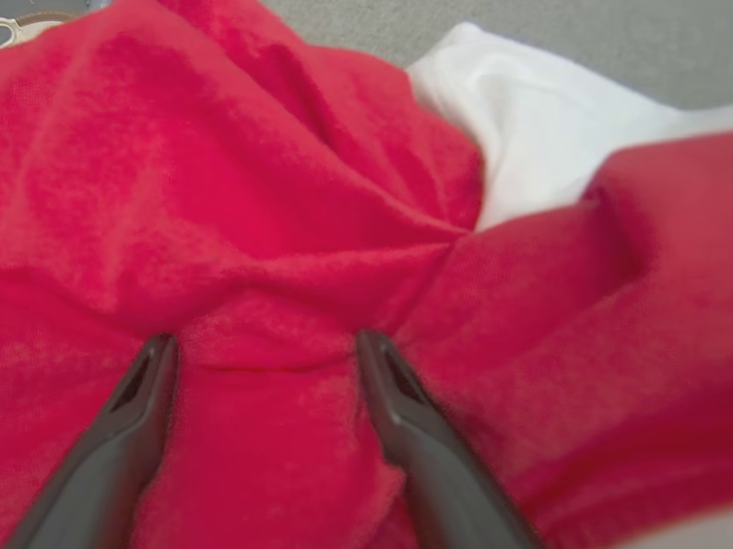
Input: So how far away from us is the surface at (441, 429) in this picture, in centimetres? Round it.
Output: 8 centimetres
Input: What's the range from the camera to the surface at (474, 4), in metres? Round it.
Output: 0.15 metres
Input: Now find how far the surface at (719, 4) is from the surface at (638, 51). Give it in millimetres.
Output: 50 millimetres
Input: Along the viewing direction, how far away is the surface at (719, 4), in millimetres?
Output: 167 millimetres
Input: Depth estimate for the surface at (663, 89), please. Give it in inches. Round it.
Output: 5 inches
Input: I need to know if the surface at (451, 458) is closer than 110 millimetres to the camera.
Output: yes
